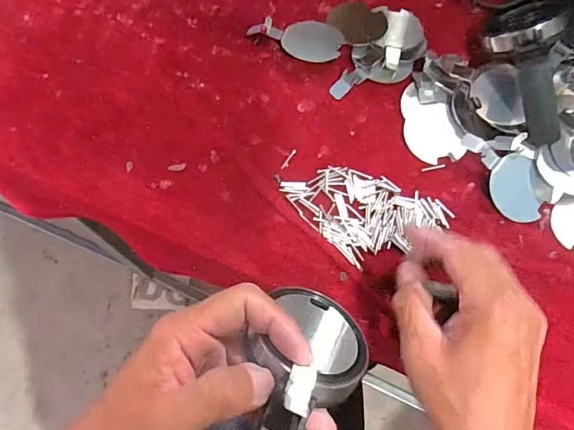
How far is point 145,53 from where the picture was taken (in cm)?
39.3

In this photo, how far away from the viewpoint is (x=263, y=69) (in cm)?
39.8

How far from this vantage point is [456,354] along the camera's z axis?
24.3cm

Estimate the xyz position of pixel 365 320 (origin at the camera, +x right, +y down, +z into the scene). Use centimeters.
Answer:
(5.8, 7.8, 33.3)

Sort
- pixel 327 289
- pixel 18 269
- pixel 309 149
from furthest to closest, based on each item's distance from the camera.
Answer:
pixel 18 269 → pixel 309 149 → pixel 327 289

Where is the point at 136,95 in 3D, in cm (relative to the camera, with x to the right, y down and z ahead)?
(-12.9, -10.2, 37.8)

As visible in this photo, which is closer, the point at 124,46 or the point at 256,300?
the point at 256,300

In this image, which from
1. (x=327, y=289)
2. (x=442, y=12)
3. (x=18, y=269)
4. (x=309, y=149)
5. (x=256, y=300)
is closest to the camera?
(x=256, y=300)

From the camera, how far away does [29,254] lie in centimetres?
106.4

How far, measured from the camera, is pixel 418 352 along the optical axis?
0.254 m

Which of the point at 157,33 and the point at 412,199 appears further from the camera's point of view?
the point at 157,33

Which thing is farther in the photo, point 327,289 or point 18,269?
point 18,269

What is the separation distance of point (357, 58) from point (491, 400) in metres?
0.293

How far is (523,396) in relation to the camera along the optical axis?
241 millimetres

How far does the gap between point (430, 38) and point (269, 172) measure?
0.205 m

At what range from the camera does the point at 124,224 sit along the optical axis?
13.81 inches

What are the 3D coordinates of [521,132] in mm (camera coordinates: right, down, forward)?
(191, -67, 373)

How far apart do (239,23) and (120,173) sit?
178mm

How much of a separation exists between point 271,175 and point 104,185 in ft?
0.441

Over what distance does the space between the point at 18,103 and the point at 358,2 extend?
12.53 inches

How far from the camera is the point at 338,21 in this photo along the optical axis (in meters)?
0.415

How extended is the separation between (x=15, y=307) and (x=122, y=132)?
2.910ft

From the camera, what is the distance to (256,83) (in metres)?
0.394
